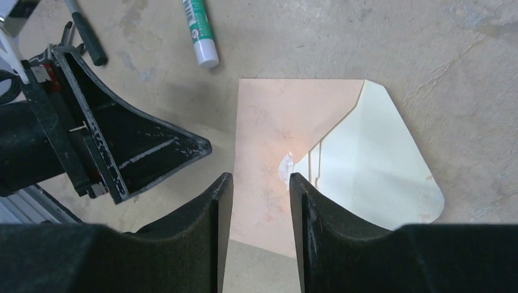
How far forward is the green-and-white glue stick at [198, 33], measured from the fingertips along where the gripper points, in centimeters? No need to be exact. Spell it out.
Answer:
Seventeen centimetres.
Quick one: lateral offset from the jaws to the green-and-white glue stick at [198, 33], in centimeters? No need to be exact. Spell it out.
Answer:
Left: six centimetres.
